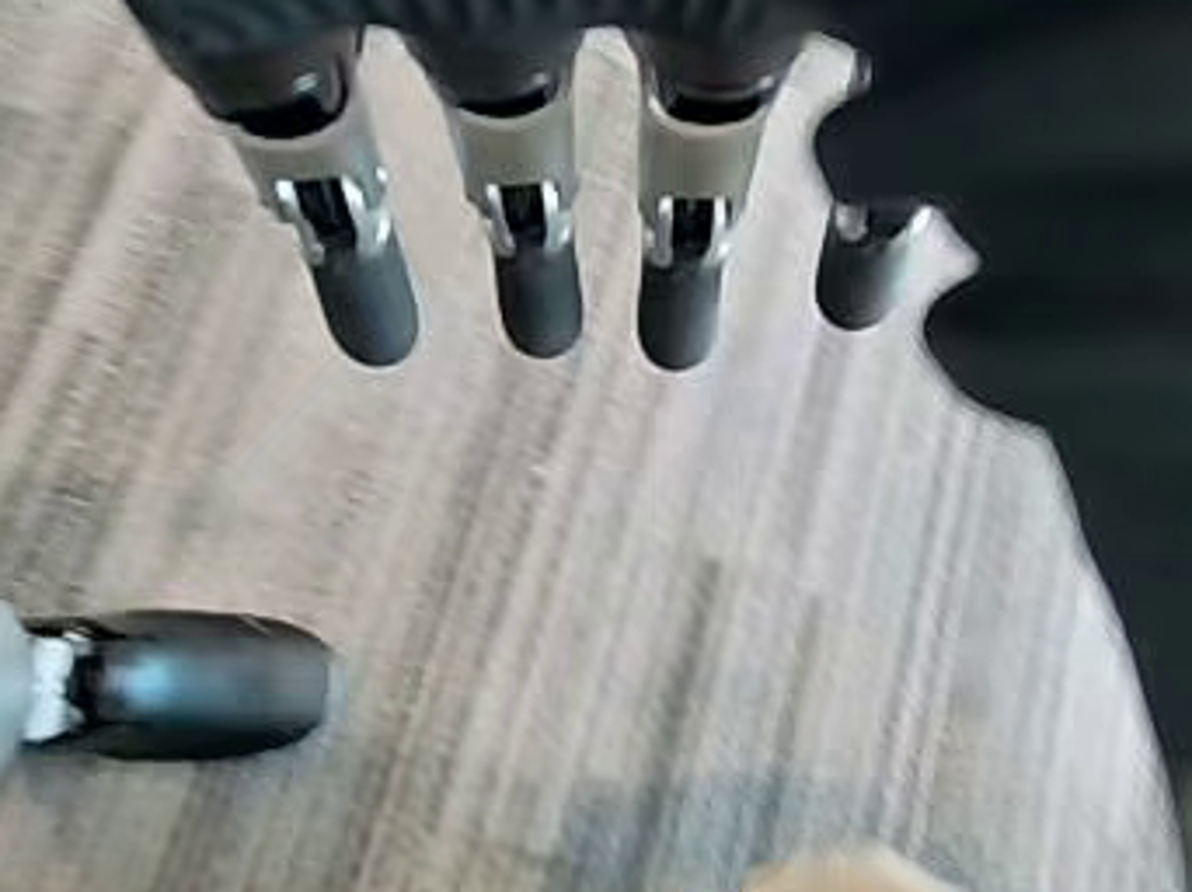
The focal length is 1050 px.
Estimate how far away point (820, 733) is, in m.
0.63
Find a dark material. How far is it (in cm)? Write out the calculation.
Pixel: (172, 684)
Opposite edges: (71, 684), (339, 684)
Apparent size = 339 - 71 = 268 px
Physical size ≈ 12.4 cm
Distance = focal length · physical size / apparent size = 1050 · 12.4 / 268 = 48.6 cm
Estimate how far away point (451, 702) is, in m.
0.56
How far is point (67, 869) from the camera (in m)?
0.48
